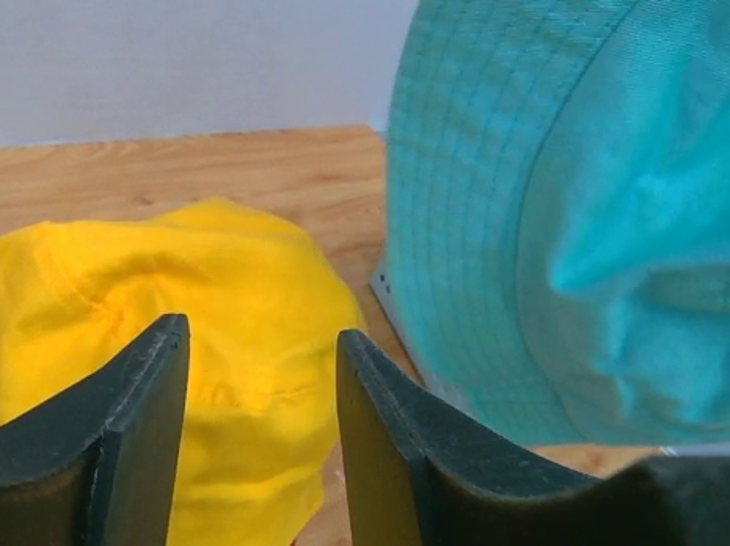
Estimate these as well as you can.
[request] Pulling the teal hat located at (x=652, y=131) toward the side edge of the photo it's closest to: left or right?
[reply] right
[request] Sweeping across the image from its left edge, which of the teal hat located at (x=652, y=131) or the yellow hat located at (x=46, y=298) would the gripper draw level with first?
[reply] the yellow hat
[request] For 'the gripper does not have the yellow hat located at (x=46, y=298) on its ___ side' to be inaccurate in the camera view, which word goes in the blank, left or right?
[reply] left
